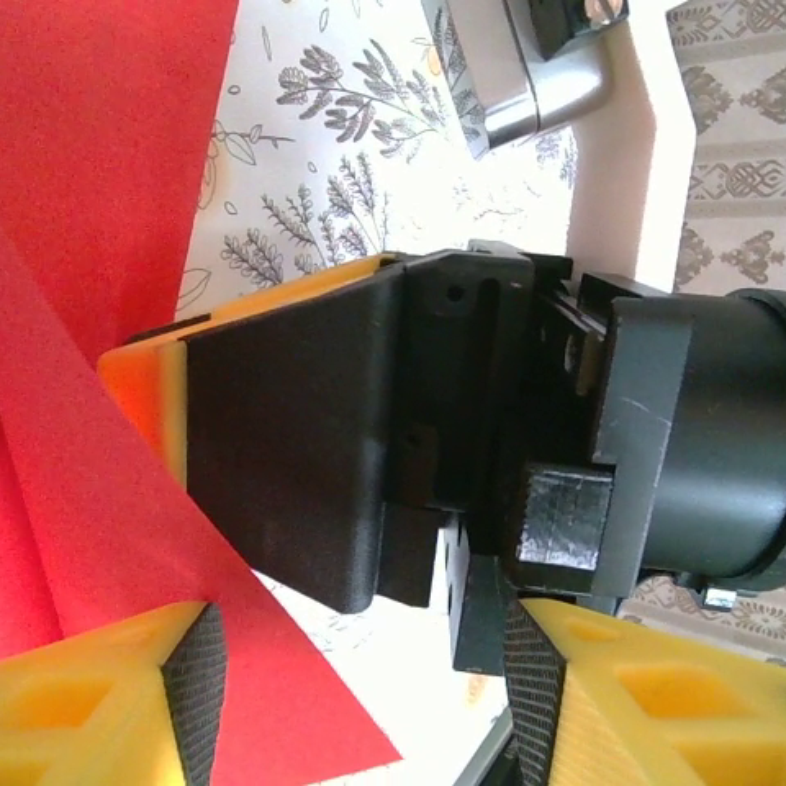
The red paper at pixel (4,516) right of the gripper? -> No.
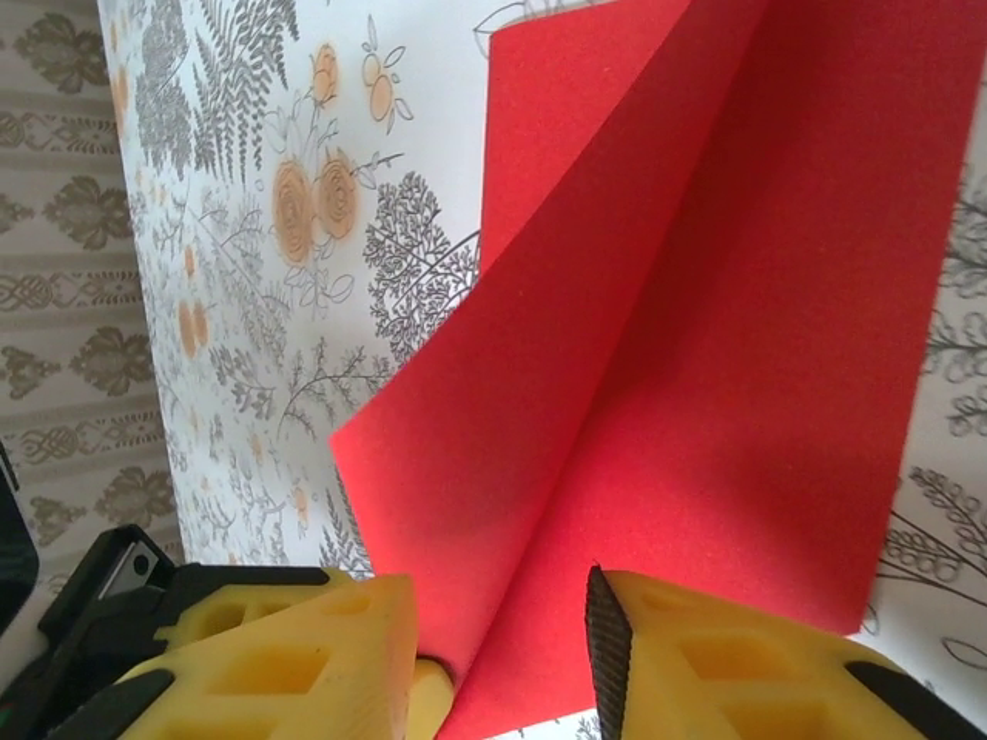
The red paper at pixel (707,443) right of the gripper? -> Yes.
